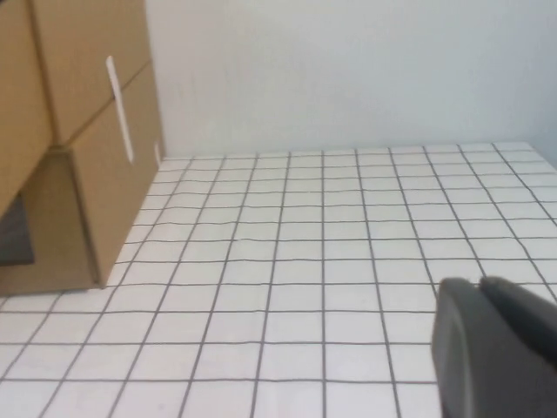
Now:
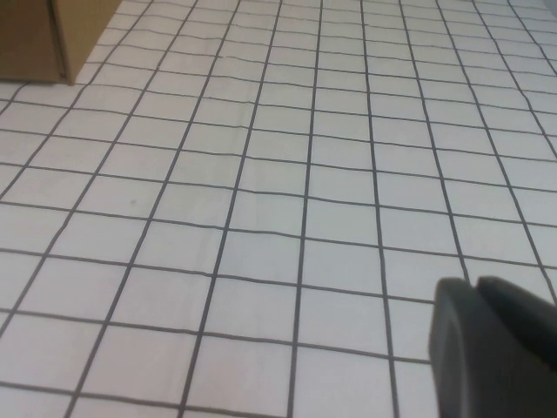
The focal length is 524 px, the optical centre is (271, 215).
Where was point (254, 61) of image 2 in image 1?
[266, 240]
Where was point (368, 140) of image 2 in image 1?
[380, 311]
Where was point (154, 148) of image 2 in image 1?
[180, 345]
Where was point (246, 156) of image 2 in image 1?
[266, 342]
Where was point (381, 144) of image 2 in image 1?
[393, 314]
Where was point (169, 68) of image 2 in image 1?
[190, 258]
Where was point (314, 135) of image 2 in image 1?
[328, 311]
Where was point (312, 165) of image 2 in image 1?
[329, 344]
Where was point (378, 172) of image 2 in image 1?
[393, 346]
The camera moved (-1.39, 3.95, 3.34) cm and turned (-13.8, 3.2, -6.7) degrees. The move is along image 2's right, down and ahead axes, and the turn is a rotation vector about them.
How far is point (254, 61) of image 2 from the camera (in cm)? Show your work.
Match in image 1: (266, 240)
Lens distortion: small
Without the rotation = (266, 240) rotated by (13.8, -3.2, 6.7) degrees = (241, 110)
Parallax in y = 110 - 61 = 49 px
Pixels from centre = 110 - 215 = -105 px
Depth = (focal length · move down - pixels from centre · move ahead) / parallax = (524 · 3.95 - (-105) · 3.34) / 49 = (2069.8 - (-350.7)) / 49 = 2420.5 / 49 = 49.4 cm
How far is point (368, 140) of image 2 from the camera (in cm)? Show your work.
Match in image 1: (380, 311)
Lens distortion: small
Without the rotation = (380, 311) rotated by (13.8, -3.2, 6.7) degrees = (344, 194)
Parallax in y = 194 - 140 = 54 px
Pixels from centre = 194 - 215 = -21 px
Depth = (focal length · move down - pixels from centre · move ahead) / parallax = (524 · 3.95 - (-21) · 3.34) / 54 = (2069.8 - (-70.14)) / 54 = 2139.94 / 54 = 39.6 cm
